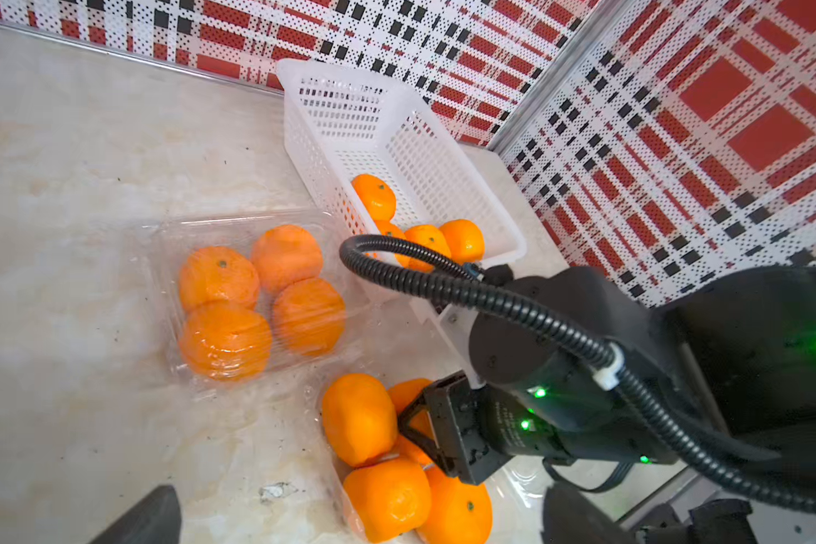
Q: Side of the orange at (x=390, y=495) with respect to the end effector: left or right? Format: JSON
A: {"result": "right"}
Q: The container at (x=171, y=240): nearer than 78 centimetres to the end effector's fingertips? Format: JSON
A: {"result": true}
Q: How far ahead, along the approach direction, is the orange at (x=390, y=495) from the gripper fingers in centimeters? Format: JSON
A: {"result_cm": 13.0}
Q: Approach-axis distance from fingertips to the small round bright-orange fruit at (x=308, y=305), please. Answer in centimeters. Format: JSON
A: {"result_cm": 25.8}
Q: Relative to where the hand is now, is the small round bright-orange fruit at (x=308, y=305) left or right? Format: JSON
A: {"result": "left"}
